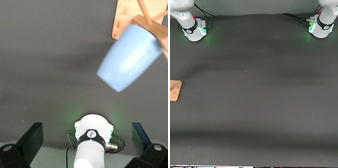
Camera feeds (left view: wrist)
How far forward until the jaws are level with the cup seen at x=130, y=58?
89 mm.
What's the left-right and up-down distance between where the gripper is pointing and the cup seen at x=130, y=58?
Right 69 mm, up 75 mm.
